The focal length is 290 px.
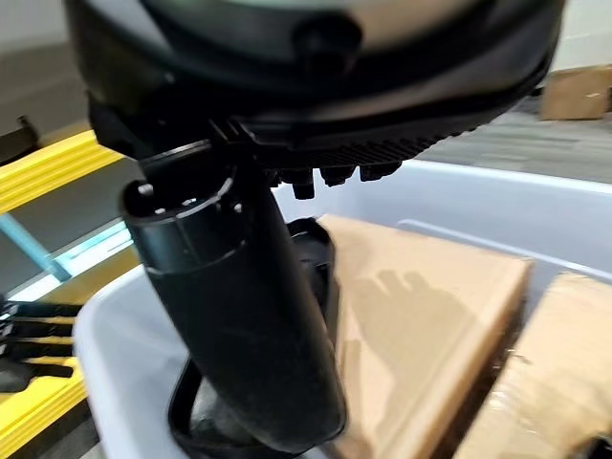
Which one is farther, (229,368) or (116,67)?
(229,368)

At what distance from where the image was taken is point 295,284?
7.2cm

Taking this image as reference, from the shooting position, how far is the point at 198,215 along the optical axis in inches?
2.14

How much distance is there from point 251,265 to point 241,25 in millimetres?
42

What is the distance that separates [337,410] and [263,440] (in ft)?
0.08

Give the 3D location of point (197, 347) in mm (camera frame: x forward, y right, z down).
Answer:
(68, -26, 26)

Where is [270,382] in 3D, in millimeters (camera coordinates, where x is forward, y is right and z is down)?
(75, -9, 38)

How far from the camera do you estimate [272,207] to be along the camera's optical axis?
2.66 inches

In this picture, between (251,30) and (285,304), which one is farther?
(285,304)

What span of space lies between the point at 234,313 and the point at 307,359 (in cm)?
2.5

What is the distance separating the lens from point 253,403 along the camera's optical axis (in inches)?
3.03

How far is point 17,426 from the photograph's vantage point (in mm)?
533

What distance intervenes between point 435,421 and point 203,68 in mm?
239

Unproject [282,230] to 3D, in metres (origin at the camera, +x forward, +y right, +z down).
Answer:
(0.071, -0.006, -0.002)

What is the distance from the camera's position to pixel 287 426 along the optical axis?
0.08 metres

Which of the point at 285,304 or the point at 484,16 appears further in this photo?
the point at 285,304

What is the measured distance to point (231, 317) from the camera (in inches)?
2.55

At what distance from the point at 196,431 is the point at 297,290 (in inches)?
8.91

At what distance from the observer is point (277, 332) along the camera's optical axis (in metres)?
0.07

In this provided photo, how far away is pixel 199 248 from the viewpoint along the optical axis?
57mm
